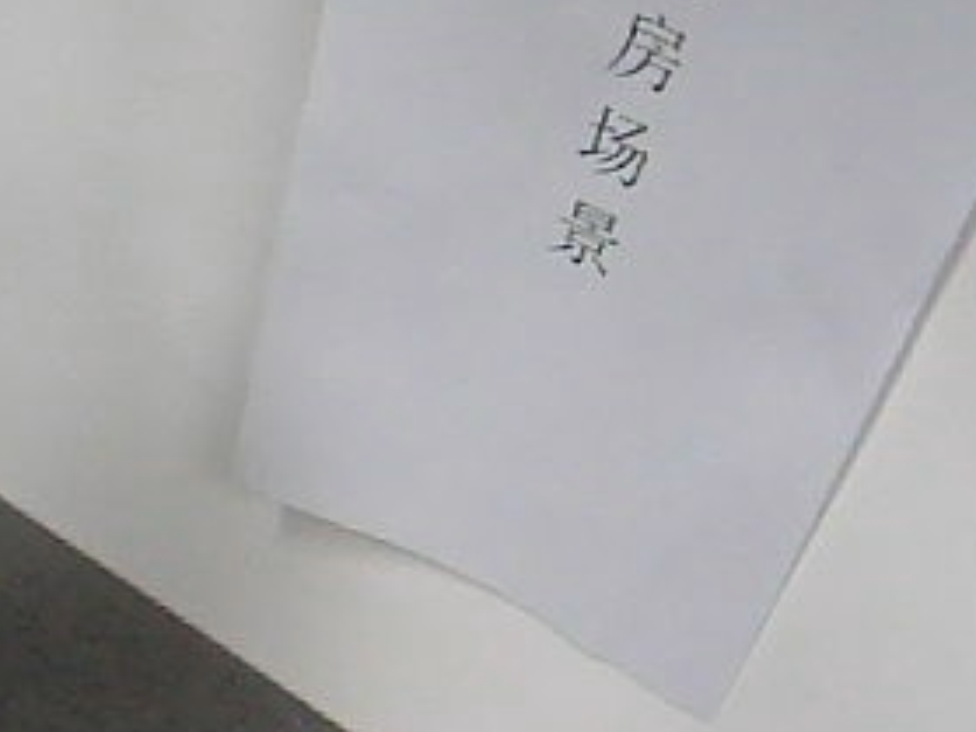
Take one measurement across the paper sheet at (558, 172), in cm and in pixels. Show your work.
Real size: about 21.4 cm
Opposite edges: (318, 50), (901, 347)
Apparent size = sqrt((901 - 318)^2 + (347 - 50)^2) = 654 px
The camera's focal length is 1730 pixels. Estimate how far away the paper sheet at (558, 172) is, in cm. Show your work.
Depth = focal length * real size / apparent size = 1730 * 21.4 / 654 = 56.6 cm
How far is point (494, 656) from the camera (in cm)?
68.6
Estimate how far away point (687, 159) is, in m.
0.54
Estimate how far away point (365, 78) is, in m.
0.57
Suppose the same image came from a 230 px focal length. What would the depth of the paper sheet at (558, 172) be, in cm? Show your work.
Depth = focal length * real size / apparent size = 230 * 21.4 / 654 = 7.5 cm
